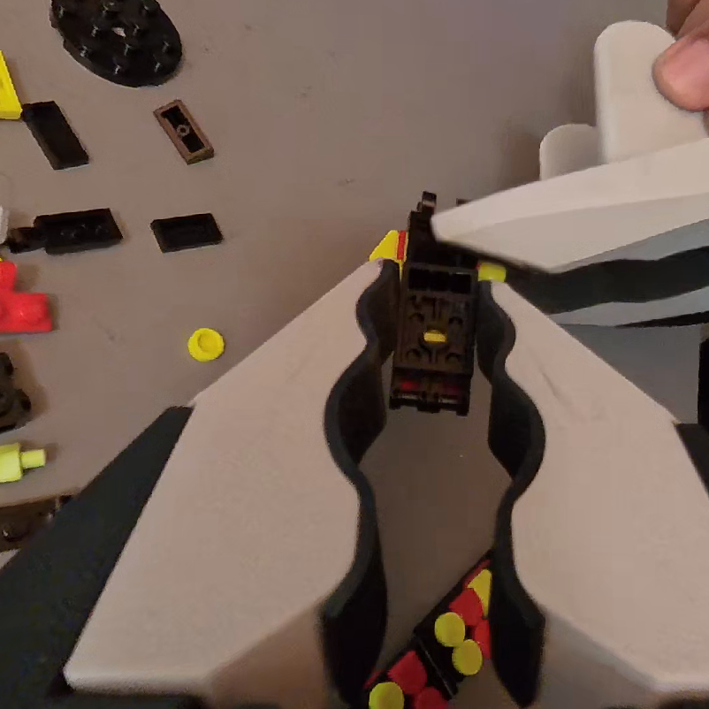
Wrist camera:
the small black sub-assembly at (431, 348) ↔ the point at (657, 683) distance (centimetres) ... 8.9
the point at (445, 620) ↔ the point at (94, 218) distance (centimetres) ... 12.6
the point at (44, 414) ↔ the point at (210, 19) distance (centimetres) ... 13.0
